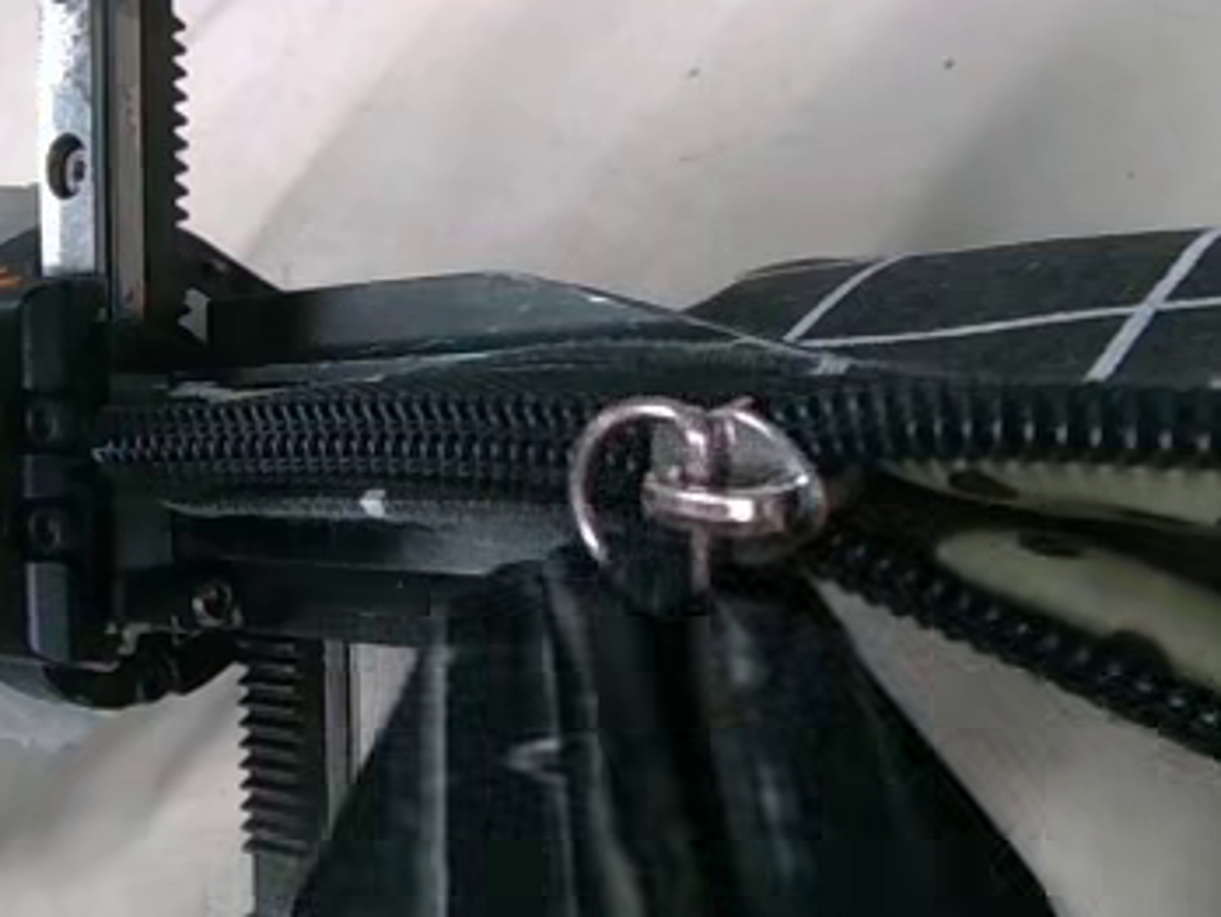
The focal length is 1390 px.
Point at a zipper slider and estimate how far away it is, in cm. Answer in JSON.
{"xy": [732, 481], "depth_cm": 8.3}
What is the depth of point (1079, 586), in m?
0.076
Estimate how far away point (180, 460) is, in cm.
11.8
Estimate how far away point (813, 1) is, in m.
0.234
